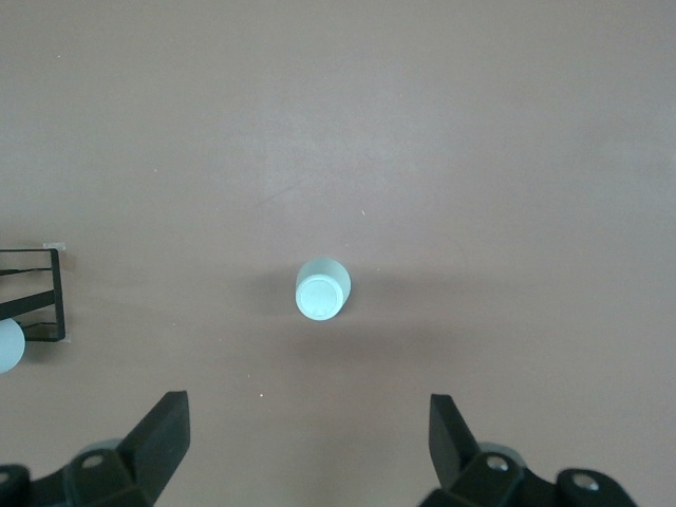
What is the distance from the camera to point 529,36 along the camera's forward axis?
0.52m

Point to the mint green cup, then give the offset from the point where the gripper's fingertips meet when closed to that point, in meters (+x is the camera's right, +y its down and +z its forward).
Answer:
[322,292], offset (-0.010, -0.017, 0.312)

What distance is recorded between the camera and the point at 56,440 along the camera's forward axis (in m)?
0.60

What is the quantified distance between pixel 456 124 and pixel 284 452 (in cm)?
52.0

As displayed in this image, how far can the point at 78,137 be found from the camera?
54.7cm

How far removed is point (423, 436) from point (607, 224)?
39.0 cm

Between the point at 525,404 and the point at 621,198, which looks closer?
the point at 621,198

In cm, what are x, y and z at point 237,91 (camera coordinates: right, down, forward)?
(-13.6, -21.5, 53.5)

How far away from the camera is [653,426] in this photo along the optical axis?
57.8 centimetres

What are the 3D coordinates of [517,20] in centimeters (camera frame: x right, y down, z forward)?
(22.6, -30.0, 51.8)

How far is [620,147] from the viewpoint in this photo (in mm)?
534

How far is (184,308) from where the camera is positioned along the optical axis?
22.52 inches

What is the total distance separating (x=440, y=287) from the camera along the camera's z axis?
561mm

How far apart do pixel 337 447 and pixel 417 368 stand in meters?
0.17

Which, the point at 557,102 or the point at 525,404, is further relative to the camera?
the point at 525,404

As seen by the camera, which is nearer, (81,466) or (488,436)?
(81,466)

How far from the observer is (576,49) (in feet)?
1.71

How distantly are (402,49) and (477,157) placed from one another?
0.17 meters
